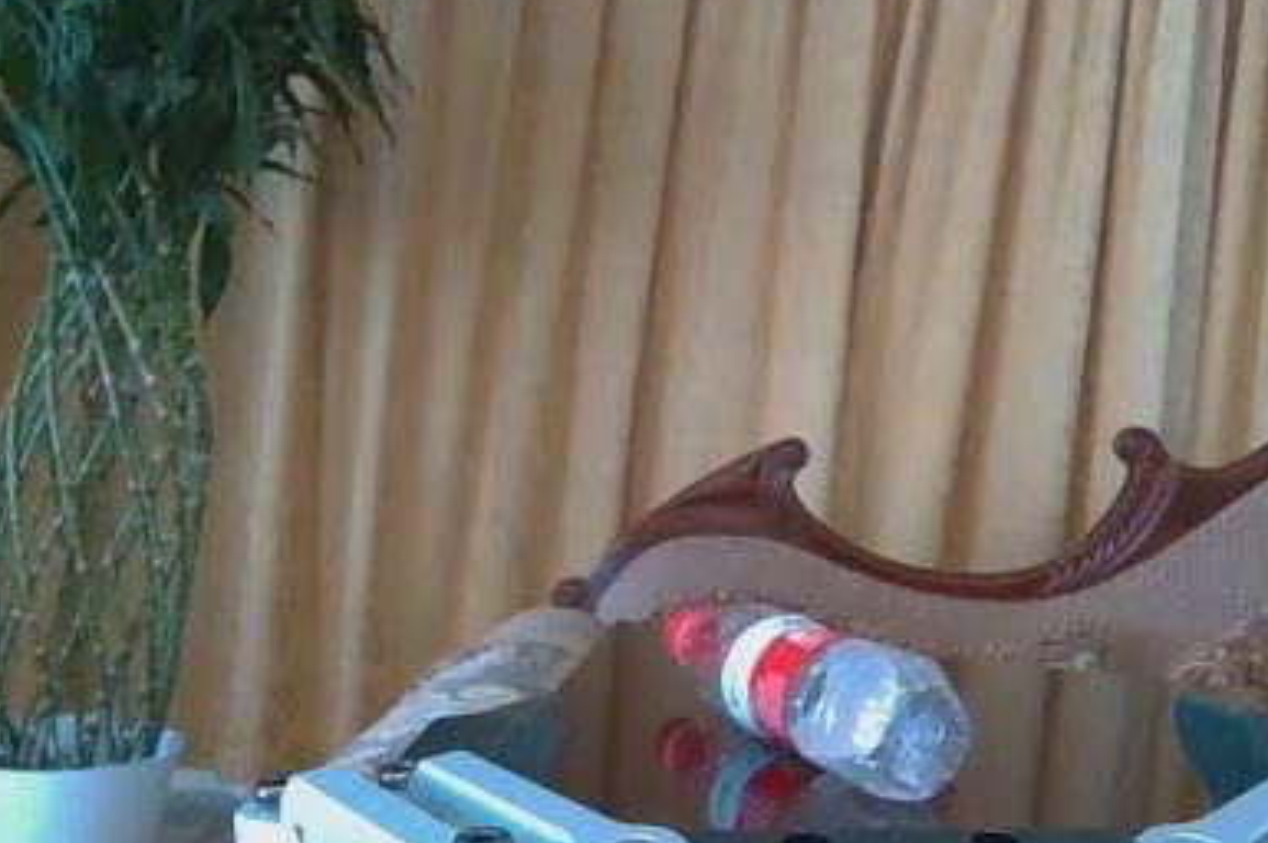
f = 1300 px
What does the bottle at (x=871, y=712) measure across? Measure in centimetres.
Roughly 6 centimetres.
